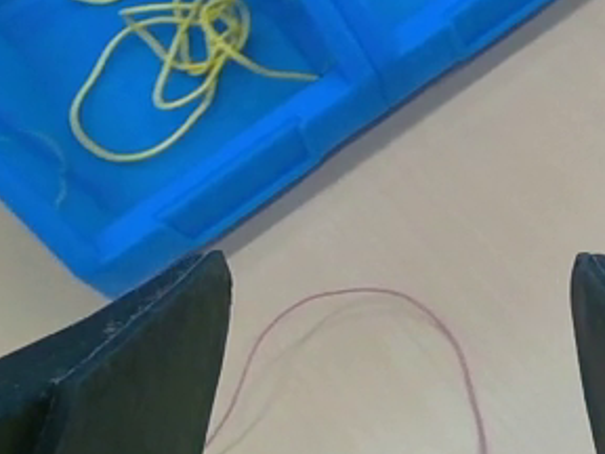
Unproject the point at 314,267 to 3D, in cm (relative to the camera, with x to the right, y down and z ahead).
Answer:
(0.6, 1.9, 38.8)

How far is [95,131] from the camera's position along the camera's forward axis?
452 mm

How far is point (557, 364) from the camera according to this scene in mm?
338

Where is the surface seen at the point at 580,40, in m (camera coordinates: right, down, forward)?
(0.139, -0.093, 0.393)

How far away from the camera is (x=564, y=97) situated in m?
0.383

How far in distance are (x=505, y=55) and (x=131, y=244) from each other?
0.657 feet

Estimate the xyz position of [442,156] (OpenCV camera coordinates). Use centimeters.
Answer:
(6.8, -3.4, 39.1)

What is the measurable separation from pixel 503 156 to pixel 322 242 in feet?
0.311

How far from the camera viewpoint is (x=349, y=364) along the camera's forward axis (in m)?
0.365

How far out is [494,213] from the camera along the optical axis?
1.220ft

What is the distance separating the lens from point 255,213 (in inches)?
16.01

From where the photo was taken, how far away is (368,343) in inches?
14.44

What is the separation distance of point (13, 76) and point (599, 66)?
0.294 m

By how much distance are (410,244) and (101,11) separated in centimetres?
23.5

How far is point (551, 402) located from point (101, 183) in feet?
0.809

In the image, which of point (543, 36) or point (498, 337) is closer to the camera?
point (498, 337)

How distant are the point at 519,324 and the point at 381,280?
66mm

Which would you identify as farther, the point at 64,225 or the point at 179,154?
the point at 179,154

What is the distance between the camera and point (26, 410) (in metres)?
0.084

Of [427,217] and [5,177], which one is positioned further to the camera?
[427,217]

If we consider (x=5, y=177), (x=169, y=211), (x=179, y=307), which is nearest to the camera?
(x=179, y=307)

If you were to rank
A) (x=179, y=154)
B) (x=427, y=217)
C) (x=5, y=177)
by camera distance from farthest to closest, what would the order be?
(x=179, y=154) > (x=427, y=217) > (x=5, y=177)

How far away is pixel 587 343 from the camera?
12.9 cm
